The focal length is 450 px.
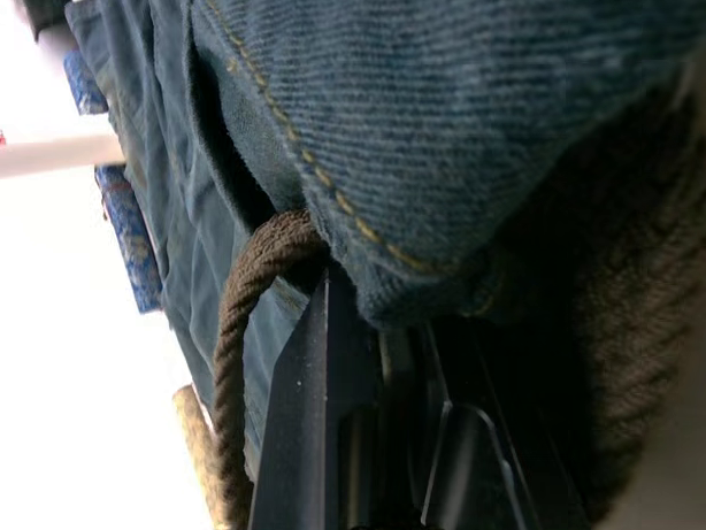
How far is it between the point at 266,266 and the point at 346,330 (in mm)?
25

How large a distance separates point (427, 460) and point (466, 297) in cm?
2.4

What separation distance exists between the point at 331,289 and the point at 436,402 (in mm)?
23

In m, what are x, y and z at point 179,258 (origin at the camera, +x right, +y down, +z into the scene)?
(-0.123, -0.005, 0.317)

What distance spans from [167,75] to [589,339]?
0.800ft

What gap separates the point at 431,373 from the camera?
6.4 cm

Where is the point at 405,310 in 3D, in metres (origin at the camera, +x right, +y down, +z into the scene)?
(0.007, 0.006, 0.063)

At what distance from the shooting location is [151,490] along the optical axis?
54.6 centimetres

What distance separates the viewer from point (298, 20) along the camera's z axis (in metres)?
0.06

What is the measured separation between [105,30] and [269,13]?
383mm

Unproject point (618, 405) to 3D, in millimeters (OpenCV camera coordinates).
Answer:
(37, 19, 63)

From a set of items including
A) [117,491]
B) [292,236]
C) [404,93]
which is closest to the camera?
[404,93]

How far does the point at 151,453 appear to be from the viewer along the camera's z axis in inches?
22.34

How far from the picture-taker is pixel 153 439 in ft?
1.89

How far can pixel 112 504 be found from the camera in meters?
0.53

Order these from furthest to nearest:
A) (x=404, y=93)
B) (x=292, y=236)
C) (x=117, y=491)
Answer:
(x=117, y=491), (x=292, y=236), (x=404, y=93)

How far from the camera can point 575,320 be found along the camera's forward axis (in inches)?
2.54

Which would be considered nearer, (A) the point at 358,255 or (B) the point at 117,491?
(A) the point at 358,255

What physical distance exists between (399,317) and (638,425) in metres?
0.04

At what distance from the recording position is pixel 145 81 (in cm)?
28.7

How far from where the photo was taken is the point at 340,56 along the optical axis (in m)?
0.06

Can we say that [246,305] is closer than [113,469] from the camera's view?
Yes

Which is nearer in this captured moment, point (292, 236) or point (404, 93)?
point (404, 93)
